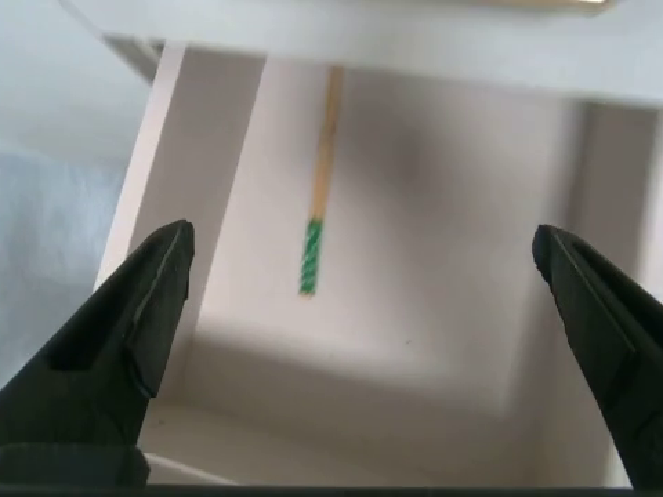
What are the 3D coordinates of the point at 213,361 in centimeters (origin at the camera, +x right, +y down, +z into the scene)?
(-10.4, 9.9, 39.8)

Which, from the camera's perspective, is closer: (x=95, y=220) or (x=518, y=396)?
(x=518, y=396)

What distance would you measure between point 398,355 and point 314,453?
10.3 cm

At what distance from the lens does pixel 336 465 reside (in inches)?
13.53

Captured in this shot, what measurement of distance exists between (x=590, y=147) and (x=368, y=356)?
239 mm

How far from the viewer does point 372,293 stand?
374 millimetres

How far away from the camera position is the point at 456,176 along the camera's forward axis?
0.370 m

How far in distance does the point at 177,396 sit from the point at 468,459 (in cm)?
25.0

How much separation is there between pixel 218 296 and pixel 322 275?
0.311 ft

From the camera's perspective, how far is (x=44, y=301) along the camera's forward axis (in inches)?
32.54

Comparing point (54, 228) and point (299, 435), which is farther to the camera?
point (54, 228)

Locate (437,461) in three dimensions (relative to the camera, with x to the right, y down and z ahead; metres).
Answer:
(0.085, 0.171, 0.359)

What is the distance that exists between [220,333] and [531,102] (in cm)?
32.4

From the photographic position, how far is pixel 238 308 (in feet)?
1.296

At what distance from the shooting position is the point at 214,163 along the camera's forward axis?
14.03 inches

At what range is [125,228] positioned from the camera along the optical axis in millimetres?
276

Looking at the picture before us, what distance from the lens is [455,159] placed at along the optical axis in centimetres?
37.1

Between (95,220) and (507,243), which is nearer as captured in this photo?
(507,243)

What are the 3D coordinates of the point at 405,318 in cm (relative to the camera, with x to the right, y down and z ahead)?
(6.0, 5.7, 36.7)

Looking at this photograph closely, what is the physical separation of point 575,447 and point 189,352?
12.00 inches

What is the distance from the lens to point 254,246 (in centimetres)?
39.5
